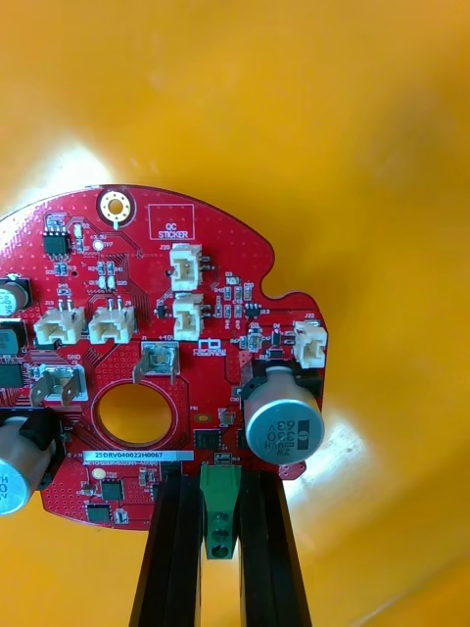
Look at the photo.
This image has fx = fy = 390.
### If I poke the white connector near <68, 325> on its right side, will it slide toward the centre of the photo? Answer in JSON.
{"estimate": "no"}

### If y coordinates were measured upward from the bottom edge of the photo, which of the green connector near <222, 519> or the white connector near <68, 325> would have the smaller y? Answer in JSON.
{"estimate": "the green connector"}

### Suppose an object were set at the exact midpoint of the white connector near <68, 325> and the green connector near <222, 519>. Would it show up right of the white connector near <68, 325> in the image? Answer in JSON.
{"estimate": "yes"}

